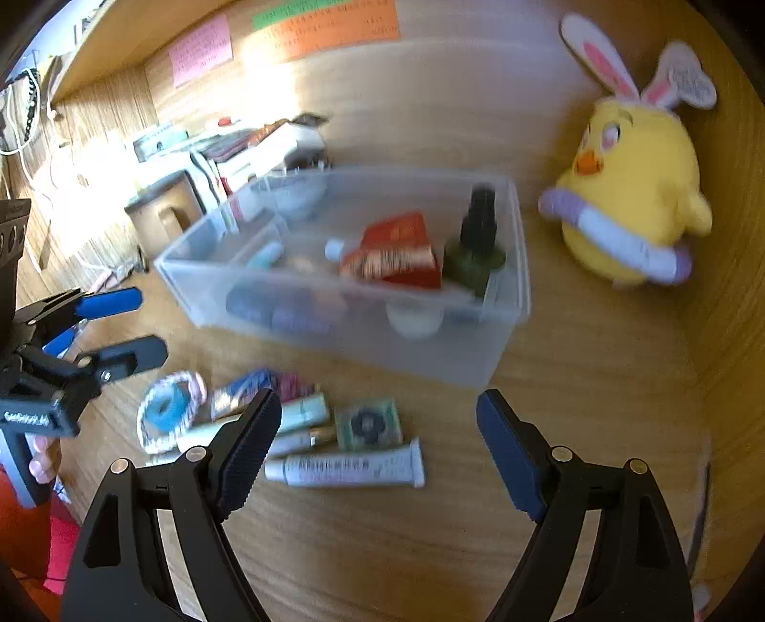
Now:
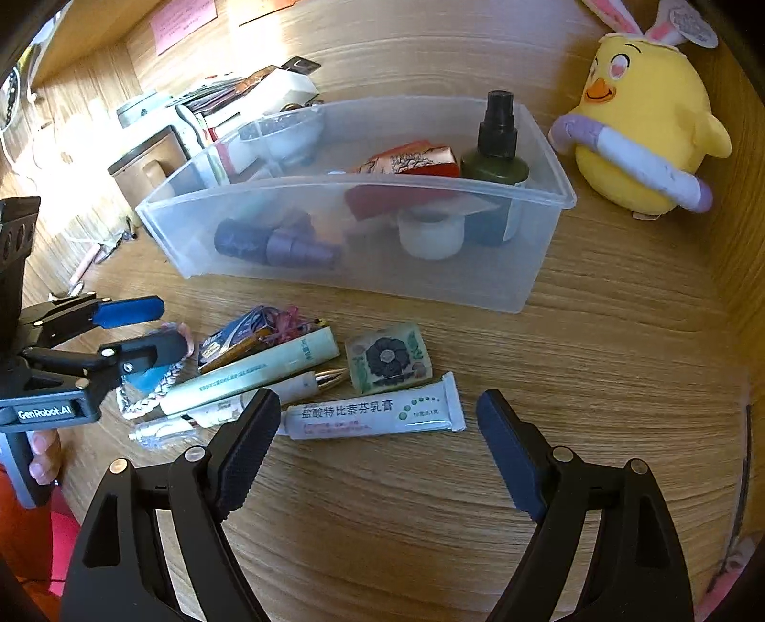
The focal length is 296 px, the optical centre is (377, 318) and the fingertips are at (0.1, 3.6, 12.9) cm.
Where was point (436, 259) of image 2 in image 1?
[417, 339]
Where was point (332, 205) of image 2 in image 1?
[330, 287]
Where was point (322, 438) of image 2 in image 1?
[313, 486]
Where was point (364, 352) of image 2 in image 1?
[349, 420]
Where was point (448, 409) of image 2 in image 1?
[413, 469]
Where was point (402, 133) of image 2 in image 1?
[397, 199]
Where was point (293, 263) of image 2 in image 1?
[294, 332]
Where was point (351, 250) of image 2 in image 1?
[344, 324]
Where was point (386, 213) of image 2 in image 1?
[376, 297]
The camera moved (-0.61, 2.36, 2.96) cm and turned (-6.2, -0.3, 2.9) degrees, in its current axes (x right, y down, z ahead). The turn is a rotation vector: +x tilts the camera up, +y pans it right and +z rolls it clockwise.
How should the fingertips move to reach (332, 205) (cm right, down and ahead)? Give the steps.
Same point in image 1: (330, 287)
Lens distortion: too large to triangulate
Depth by eye ≈ 11.9 cm
Right of the camera ≈ -1.9 cm
Down from the camera ≈ -4.8 cm
Offset = (right, down, depth) − fingertips = (-1.9, -4.8, 11.9) − (0.1, 3.6, 12.9) = (-2.0, -8.4, -1.0) cm
Is that point where the fingertips would close? no
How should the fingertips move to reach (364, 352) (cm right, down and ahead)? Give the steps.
Same point in image 1: (349, 420)
Lens distortion: too large to triangulate
Depth by eye ≈ 13.1 cm
Right of the camera = (x − centre x) × depth ÷ focal length = (364 − 377) × 13.1 ÷ 296 = -0.6 cm
Down from the camera = (y − centre y) × depth ÷ focal length = (352 − 318) × 13.1 ÷ 296 = 1.5 cm
Offset = (right, down, depth) − fingertips = (-0.6, 1.5, 13.1) − (0.1, 3.6, 12.9) = (-0.7, -2.1, 0.2) cm
Is that point where the fingertips would close? no
